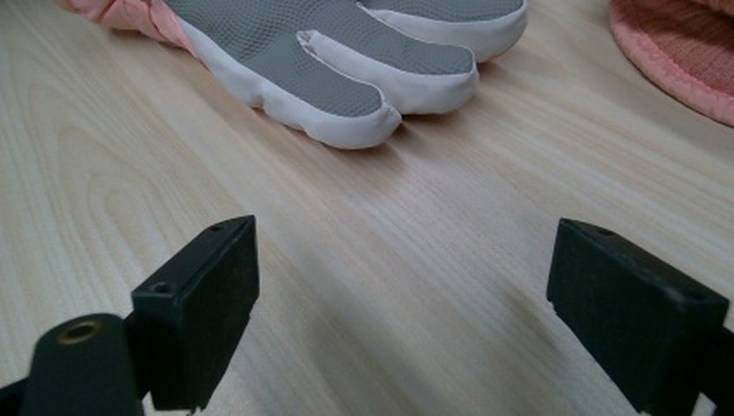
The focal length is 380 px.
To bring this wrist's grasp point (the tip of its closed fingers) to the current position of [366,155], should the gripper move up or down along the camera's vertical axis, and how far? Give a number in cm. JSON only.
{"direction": "up", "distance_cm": 2.7}

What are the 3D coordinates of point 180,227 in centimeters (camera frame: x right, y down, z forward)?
(-6.9, 0.8, 14.0)

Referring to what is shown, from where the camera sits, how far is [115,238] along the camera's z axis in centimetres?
14.0

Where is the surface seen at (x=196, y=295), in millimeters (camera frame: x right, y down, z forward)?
(-29, 15, 65)

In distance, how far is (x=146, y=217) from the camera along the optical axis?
14.3 cm

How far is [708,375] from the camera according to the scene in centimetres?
5.9

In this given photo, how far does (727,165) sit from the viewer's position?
0.421 ft

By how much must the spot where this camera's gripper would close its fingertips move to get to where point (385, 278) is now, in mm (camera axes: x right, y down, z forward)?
(-3, 16, 10)

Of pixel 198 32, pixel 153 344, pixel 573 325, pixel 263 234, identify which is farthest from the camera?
pixel 198 32

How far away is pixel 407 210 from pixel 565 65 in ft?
0.315

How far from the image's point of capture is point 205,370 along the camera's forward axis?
0.223ft

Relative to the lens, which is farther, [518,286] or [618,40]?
[618,40]

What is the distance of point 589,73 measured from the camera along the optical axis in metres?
0.155

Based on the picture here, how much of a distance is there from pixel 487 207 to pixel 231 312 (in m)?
0.090

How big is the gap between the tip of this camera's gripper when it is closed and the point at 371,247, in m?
0.019

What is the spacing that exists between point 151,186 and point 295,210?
62 millimetres

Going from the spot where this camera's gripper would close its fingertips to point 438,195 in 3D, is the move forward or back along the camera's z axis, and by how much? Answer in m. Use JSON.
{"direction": "forward", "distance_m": 0.023}

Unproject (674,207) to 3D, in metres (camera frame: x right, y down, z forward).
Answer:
(0.102, 0.000, 0.123)

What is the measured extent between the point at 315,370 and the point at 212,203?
2.91 inches

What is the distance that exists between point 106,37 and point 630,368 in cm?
26.4

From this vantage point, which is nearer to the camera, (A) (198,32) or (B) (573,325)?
(B) (573,325)

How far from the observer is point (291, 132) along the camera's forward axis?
157 millimetres

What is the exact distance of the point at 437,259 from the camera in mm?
124

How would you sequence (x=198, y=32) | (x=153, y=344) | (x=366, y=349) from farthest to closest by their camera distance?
(x=198, y=32) > (x=366, y=349) > (x=153, y=344)

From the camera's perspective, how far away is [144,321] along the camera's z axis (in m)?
0.061

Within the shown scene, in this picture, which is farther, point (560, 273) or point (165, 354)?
point (560, 273)

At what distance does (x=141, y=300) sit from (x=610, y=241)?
8.8 centimetres
